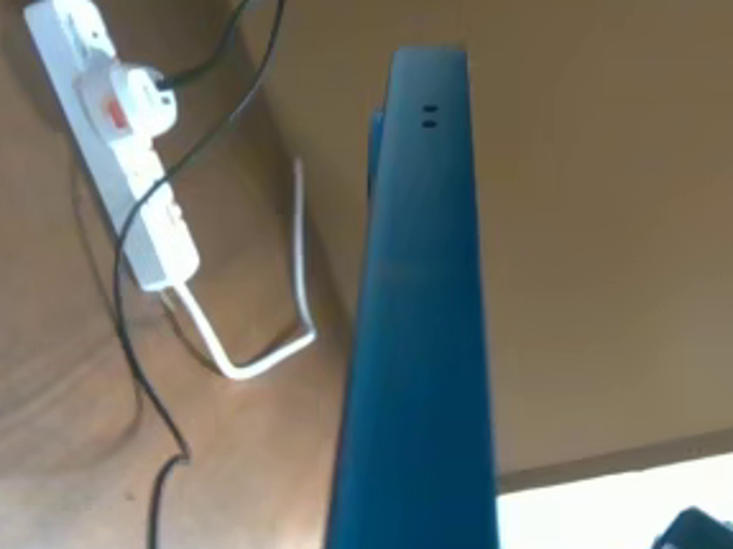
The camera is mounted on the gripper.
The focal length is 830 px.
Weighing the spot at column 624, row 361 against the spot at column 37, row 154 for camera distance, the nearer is the spot at column 37, row 154.
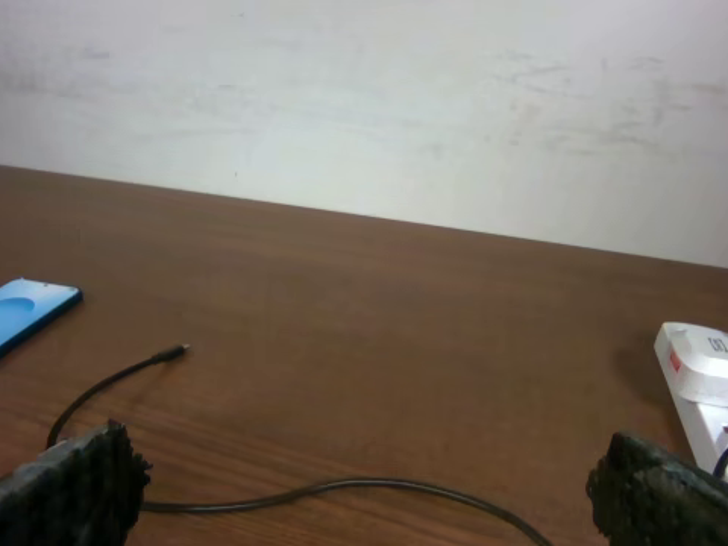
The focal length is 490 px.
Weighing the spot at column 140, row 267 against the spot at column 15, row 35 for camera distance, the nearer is the spot at column 140, row 267.
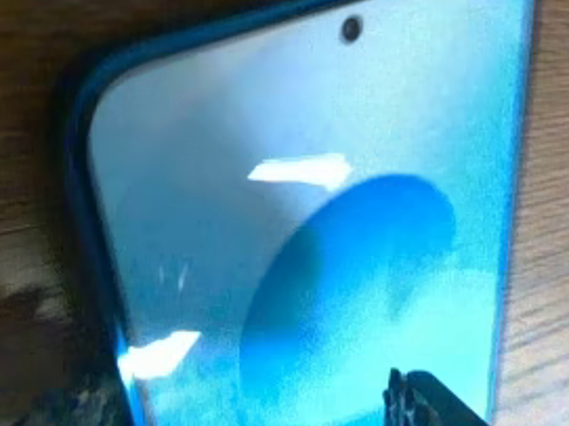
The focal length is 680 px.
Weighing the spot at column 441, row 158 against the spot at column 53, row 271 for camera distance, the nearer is the spot at column 53, row 271.
